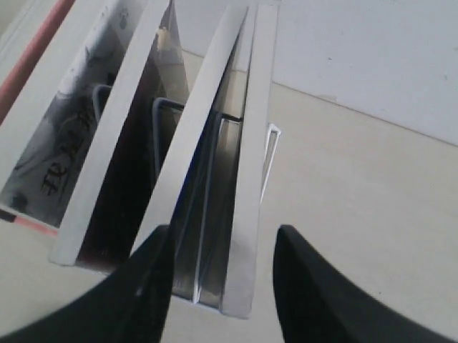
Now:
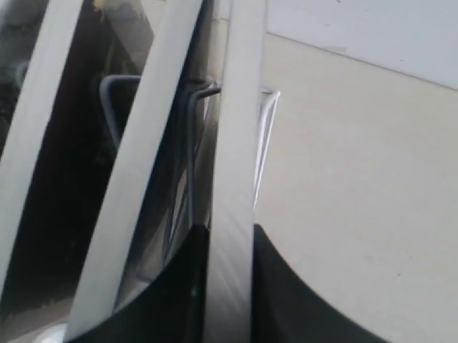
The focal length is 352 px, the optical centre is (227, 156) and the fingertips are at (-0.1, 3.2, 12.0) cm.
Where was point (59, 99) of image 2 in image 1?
[130, 115]
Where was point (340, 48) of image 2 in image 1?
[331, 97]
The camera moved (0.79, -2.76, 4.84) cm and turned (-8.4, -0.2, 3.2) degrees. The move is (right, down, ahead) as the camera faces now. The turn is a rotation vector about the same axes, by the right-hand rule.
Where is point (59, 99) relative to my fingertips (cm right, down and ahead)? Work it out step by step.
Same point in image 1: (130, 115)
Lens distortion: small
Corrected for the turn = (130, 115) rotated by (8.4, 0.2, -3.2) degrees = (125, 67)
Parallax in x = 125 − 59 = 66 px
Pixels from centre = 125 − 227 = -102 px
Depth = (focal length × move right − pixels from centre × move ahead) ÷ parallax = (352 × 0.79 − (-102) × 4.84) ÷ 66 = (278.08 − (-493.68)) ÷ 66 = 771.76 ÷ 66 = 11.7 cm
Right of the camera = (x − centre x) × depth ÷ focal length = (59 − 227) × 11.7 ÷ 352 = -5.6 cm
Down from the camera = (y − centre y) × depth ÷ focal length = (99 − 156) × 11.7 ÷ 352 = -1.9 cm
From the fingertips = (right, down, depth) − fingertips = (-5.6, -1.9, 11.7) − (-0.1, 3.2, 12.0) = (-5.5, -5.1, -0.3) cm
Between the fingers? no
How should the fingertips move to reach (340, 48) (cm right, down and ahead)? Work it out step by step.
Same point in image 1: (331, 97)
Lens distortion: small
Corrected for the turn = (331, 97) rotated by (8.4, 0.2, -3.2) degrees = (331, 36)
Parallax in y = 36 − 48 = -12 px
Pixels from centre = 36 − 156 = -120 px
Depth = (focal length × move down − pixels from centre × move ahead) ÷ parallax = (352 × (-2.76) − (-120) × 4.84) ÷ (-12) = (-971.52 − (-580.8)) ÷ (-12) = -390.72 ÷ (-12) = 32.6 cm
Right of the camera ≈ 10.3 cm
Down from the camera ≈ -9.9 cm
From the fingertips = (right, down, depth) − fingertips = (10.3, -9.9, 32.6) − (-0.1, 3.2, 12.0) = (10.4, -13.1, 20.6) cm
Between the fingers? no
